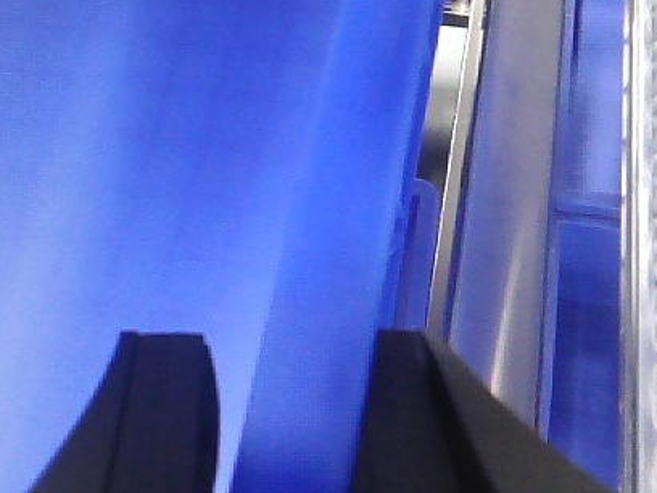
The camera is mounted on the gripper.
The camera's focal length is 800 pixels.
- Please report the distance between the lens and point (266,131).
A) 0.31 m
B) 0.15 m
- A)
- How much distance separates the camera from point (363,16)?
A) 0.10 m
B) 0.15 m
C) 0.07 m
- B)
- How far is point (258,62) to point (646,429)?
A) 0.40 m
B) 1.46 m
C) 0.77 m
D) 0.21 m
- D)
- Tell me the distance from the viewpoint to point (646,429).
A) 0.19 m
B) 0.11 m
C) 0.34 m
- C)
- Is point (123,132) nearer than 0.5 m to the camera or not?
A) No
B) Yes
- B)
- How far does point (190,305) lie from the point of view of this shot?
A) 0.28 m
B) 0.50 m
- A)
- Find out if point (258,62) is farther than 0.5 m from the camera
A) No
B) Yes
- A)
